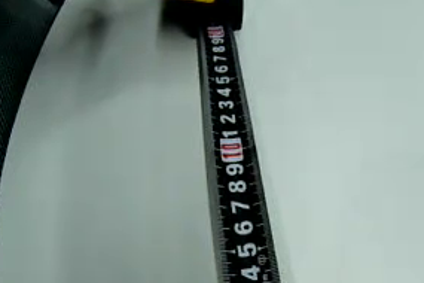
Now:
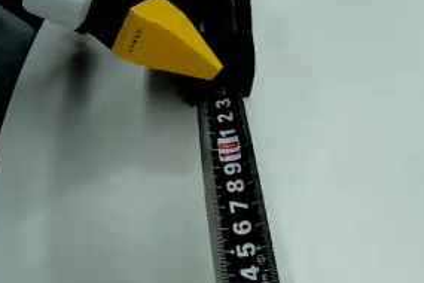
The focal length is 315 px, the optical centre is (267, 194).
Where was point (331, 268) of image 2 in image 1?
[306, 138]
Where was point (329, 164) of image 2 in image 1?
[304, 67]
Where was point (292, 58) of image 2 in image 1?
[275, 3]
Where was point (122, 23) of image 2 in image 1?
out of view
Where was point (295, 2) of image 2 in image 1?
out of view
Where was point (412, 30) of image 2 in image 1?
out of view
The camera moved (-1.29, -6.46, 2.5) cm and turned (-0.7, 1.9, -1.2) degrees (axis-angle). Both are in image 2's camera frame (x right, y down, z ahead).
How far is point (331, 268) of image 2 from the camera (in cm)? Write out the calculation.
Same point in image 1: (306, 138)
Lens distortion: small
Corrected for the turn = (306, 138) rotated by (0.7, -1.9, 1.2) degrees = (297, 135)
Parallax in y = 135 − 268 = -133 px
Pixels from centre = 135 − 194 = -59 px
Depth = (focal length × move down − pixels from centre × move ahead) / parallax = (315 × (-6.46) − (-59) × 2.5) / (-133) = (-2034.9 − (-147.5)) / (-133) = -1887.4 / (-133) = 14.2 cm
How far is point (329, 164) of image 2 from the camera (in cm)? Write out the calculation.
Same point in image 1: (304, 67)
Lens distortion: too large to triangulate
Estimated depth ≈ 15.6 cm
